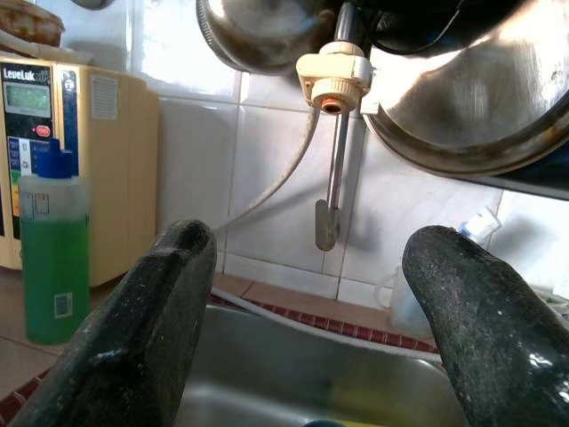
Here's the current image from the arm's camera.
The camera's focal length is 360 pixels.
<question>Please tell me the depth of pixel 164,100 as seen from the camera. I need it in meters.</question>
<answer>about 0.568 metres</answer>
<question>What's the camera depth reading for pixel 380,189 (meters)?</question>
<answer>about 0.511 metres</answer>
<question>What's the range from the camera to pixel 314,110 (meters)?</question>
<answer>about 0.373 metres</answer>
<question>I need to know: is pixel 139,176 over 0.2 metres from the camera?</question>
<answer>yes</answer>
